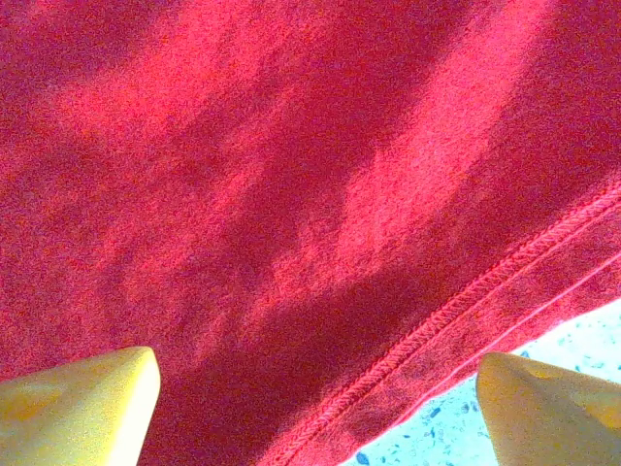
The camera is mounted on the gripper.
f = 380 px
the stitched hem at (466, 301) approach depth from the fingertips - 1.0 in
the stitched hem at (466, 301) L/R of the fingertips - right
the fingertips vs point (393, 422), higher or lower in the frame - higher
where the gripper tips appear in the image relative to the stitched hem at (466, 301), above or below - below
